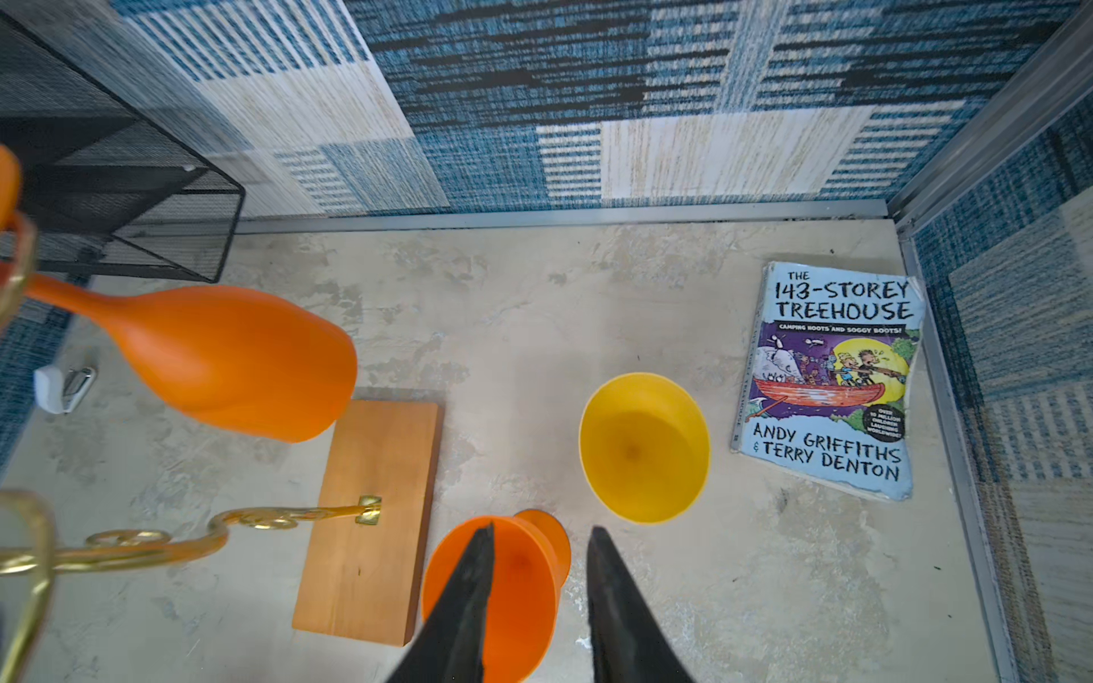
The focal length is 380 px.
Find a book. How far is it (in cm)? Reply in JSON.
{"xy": [821, 420], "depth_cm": 35.0}
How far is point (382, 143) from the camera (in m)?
0.45
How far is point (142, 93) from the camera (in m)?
0.41
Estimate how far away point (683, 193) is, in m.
0.47
